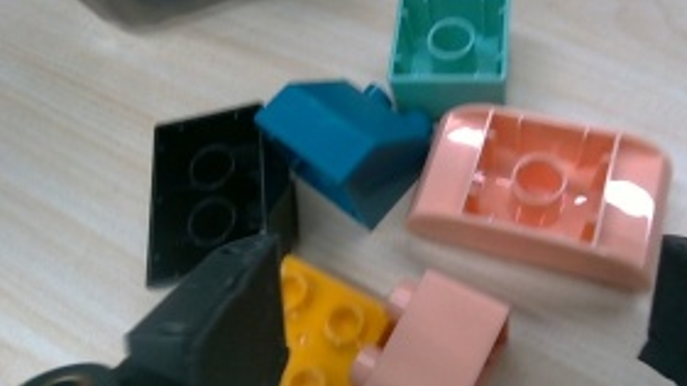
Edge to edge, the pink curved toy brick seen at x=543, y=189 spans 0.035 m.
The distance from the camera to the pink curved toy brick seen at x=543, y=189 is 0.133 m.
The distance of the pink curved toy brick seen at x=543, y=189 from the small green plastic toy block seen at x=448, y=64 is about 0.044 m.
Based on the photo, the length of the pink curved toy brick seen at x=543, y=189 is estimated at 0.057 m.
